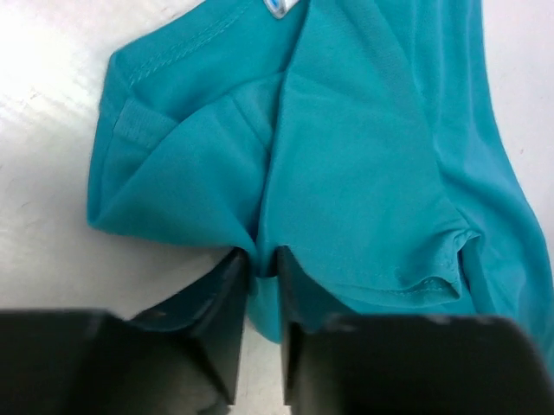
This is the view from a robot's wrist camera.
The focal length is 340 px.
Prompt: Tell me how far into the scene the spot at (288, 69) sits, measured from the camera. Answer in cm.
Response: Close to 15.6 centimetres.

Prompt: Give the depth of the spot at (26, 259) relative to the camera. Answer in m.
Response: Roughly 0.118 metres.

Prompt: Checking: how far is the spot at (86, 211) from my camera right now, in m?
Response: The depth is 0.125 metres.

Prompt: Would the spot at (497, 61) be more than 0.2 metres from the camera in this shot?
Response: yes

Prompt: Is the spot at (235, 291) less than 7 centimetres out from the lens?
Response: no

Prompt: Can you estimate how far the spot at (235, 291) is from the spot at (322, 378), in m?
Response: approx 0.069 metres

